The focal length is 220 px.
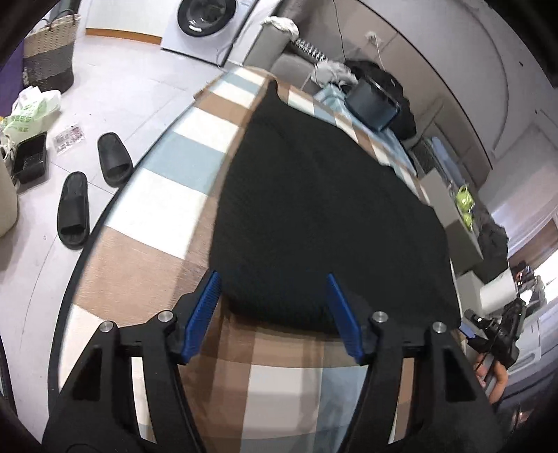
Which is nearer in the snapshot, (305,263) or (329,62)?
(305,263)

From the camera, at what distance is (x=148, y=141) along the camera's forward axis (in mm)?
920

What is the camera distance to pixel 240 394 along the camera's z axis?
13.0cm

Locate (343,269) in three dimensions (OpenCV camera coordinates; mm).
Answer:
(79, 53, 217)

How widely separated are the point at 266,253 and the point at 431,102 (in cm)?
327.2

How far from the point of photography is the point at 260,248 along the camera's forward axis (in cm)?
18.7

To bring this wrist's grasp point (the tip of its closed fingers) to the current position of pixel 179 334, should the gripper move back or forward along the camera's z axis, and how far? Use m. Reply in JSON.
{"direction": "back", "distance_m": 0.062}

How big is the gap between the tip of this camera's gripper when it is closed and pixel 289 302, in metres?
0.052

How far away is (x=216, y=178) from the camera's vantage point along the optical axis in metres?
0.222

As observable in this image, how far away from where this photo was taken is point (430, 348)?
0.052 metres

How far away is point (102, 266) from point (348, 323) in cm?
17.0

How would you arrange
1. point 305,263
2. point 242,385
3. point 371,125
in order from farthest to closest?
point 371,125, point 305,263, point 242,385

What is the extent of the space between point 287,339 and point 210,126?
27.1 centimetres

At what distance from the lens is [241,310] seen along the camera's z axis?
0.159 metres

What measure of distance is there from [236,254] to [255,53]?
1953mm

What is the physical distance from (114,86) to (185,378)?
1.728 meters

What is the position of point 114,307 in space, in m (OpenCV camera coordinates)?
(-0.114, 0.064, 0.116)

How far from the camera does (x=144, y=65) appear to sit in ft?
4.081

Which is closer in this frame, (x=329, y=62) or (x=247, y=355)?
(x=247, y=355)

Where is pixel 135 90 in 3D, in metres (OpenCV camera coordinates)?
(-0.936, -0.905, 1.056)

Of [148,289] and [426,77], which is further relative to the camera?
[426,77]

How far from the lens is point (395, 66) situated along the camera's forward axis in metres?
1.634

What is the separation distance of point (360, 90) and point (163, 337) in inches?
55.06

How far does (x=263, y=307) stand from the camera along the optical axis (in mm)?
160

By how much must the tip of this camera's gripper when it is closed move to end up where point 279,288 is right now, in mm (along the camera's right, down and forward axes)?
(8, 21, 40)

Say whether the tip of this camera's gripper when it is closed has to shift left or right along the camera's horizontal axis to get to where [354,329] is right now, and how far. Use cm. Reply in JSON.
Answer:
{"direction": "right", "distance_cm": 3.4}

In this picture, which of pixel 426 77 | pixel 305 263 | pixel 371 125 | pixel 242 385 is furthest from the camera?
pixel 426 77
